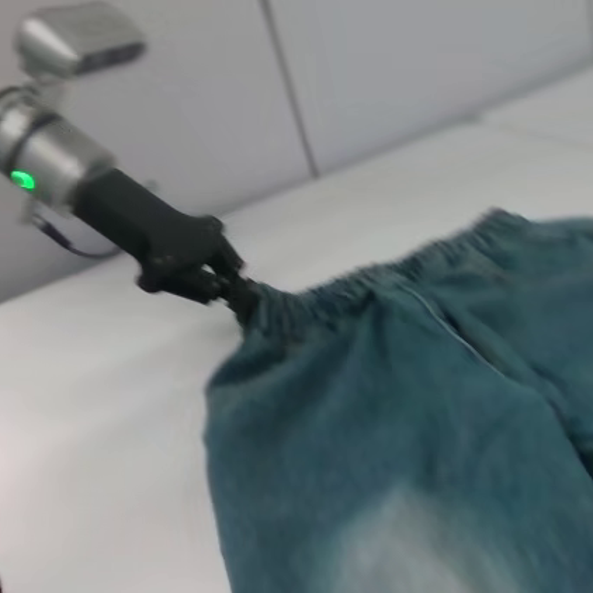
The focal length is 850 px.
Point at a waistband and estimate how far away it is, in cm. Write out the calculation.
Location: (363, 285)
Edges: (251, 317), (510, 240)
Size in the image = √((510 − 251)² + (317 − 240)²) = 270 px
Physical size ≈ 19.1 cm
Depth = focal length × physical size ÷ size in the image = 850 × 19.1 ÷ 270 = 60.1 cm
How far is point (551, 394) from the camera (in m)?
0.447
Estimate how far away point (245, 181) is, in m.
0.896
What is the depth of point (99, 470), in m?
0.519
